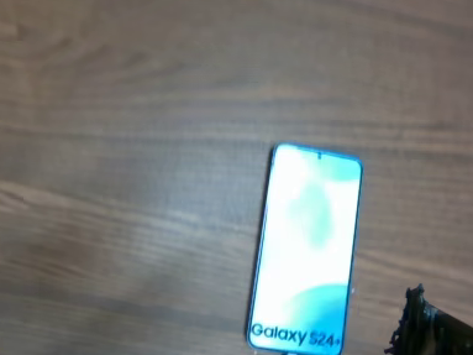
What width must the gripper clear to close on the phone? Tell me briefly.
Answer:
It's about 7.5 cm across.
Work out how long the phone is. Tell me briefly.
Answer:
I'd say 15.8 cm.
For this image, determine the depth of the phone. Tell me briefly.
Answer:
Approximately 31.7 cm.
